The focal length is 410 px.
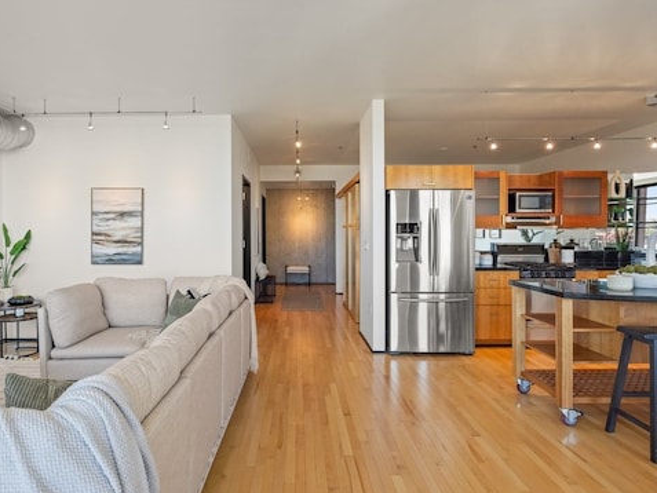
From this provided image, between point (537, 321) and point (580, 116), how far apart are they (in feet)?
10.0

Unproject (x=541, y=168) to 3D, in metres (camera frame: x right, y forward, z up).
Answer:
(4.10, 8.33, 1.52)

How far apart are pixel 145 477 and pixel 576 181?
646 centimetres

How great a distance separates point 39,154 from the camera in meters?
4.75

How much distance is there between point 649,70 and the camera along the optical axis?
13.2 ft

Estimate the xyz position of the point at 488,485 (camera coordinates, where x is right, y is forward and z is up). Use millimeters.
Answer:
(830, 2269, -1257)

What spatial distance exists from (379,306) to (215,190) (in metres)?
2.41

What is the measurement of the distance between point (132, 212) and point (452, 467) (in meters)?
4.29

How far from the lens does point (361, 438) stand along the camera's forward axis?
8.89 feet

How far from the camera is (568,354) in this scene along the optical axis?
3.06 m

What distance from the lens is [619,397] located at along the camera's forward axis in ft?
9.49

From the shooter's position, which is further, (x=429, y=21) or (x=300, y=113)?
(x=300, y=113)

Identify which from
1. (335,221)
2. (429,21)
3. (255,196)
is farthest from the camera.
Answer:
(335,221)

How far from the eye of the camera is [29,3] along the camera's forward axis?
2.41m

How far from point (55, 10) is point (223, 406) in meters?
2.78

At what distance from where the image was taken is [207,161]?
194 inches

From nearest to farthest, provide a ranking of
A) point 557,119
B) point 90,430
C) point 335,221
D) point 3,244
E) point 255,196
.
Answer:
point 90,430 < point 3,244 < point 557,119 < point 255,196 < point 335,221

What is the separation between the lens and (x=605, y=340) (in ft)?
12.2

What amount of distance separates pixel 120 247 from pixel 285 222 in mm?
6236

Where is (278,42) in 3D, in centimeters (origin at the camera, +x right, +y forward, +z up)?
(-39, 309, 157)

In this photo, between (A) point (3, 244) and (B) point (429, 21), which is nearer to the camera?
(B) point (429, 21)

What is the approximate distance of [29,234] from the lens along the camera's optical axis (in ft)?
15.5

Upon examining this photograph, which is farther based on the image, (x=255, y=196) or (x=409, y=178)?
(x=255, y=196)
